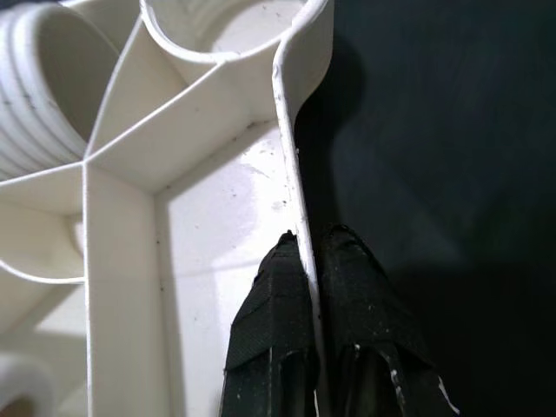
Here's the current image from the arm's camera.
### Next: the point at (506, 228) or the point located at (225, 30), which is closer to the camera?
the point at (506, 228)

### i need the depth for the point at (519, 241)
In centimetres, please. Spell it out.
eleven centimetres

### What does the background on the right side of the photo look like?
It is a plain, dark, nearly black surface.

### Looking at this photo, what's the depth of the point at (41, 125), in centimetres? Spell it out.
fourteen centimetres

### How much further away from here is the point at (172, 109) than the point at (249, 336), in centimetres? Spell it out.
six centimetres

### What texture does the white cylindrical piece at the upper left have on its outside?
Raised ridges, like screw threads.

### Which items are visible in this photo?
A white plastic holder with several compartments, a ribbed white cylindrical piece, and a pair of black gripper fingers are visible.

